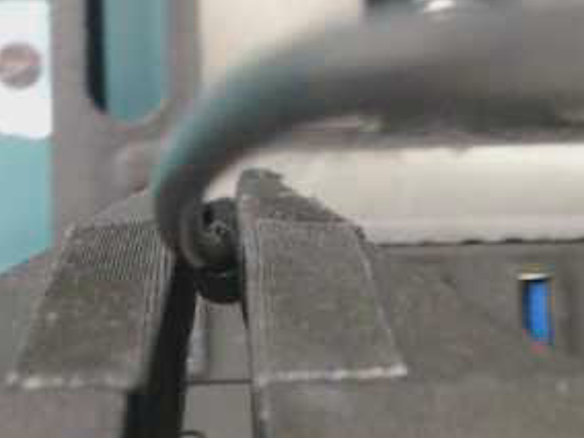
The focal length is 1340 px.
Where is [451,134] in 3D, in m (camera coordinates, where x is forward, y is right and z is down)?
(0.241, 0.029, -0.015)

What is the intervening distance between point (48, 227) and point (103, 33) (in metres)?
0.04

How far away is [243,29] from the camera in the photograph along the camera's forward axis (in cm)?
26.3

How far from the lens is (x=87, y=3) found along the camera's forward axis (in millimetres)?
285

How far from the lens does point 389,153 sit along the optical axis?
237 millimetres

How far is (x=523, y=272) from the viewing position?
0.768ft

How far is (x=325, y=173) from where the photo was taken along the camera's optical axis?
0.23m

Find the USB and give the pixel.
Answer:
(214, 241)

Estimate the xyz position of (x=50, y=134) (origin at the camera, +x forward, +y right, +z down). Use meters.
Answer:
(0.279, -0.051, -0.018)

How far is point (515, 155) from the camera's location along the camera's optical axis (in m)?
0.24

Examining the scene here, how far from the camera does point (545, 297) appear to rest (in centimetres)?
23.4

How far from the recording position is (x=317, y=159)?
23.6 cm
